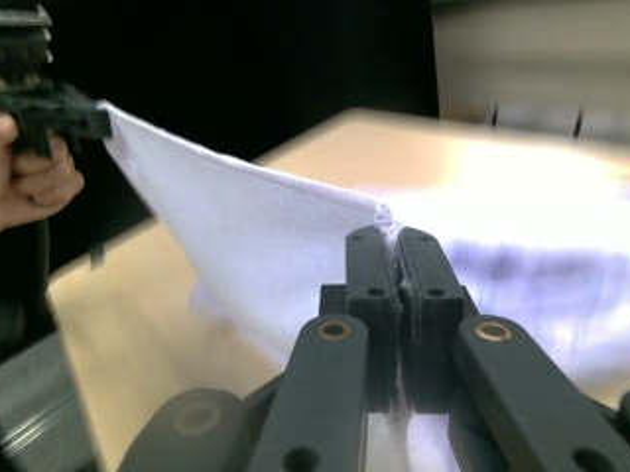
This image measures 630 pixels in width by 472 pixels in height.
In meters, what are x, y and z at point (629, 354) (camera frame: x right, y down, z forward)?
(0.237, 0.090, 0.303)

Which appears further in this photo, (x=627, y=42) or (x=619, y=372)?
(x=627, y=42)

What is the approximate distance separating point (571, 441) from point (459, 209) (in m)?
0.484

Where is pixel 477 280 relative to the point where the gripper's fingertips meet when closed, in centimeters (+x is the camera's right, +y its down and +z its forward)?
(13.9, 3.6, 29.0)

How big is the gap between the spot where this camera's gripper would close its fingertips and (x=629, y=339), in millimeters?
309

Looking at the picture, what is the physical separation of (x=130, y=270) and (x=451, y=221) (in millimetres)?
450

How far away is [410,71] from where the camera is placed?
57.28 inches

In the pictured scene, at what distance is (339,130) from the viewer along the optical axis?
2.864 feet

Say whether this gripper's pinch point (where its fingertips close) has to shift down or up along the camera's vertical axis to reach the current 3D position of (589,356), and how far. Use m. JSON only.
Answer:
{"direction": "down", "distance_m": 0.086}

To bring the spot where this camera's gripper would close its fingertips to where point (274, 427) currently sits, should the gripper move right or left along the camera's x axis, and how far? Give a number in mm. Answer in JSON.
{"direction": "left", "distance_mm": 23}

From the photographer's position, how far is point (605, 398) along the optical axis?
0.287 m

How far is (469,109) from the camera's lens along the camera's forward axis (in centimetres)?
176.1

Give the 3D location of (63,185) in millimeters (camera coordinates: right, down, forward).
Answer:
(-225, -45, 403)

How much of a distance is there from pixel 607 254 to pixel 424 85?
4.158ft

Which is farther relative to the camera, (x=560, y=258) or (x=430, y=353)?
(x=560, y=258)

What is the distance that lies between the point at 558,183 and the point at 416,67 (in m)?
1.085

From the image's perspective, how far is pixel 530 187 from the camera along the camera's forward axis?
0.515 meters

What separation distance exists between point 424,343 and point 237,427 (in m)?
0.038

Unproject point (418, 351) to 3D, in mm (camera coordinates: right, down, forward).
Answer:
(19, 21, 78)

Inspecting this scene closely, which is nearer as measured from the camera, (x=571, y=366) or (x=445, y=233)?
(x=571, y=366)

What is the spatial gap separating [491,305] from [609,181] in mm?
253

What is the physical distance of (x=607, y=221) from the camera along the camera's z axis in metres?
0.416

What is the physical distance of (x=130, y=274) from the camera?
24.49 inches

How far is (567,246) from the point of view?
15.21 inches

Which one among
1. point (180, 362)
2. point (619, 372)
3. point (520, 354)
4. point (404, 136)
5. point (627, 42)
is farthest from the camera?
point (627, 42)

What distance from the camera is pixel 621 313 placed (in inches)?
12.91

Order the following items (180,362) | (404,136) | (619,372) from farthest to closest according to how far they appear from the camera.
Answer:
(404,136), (180,362), (619,372)
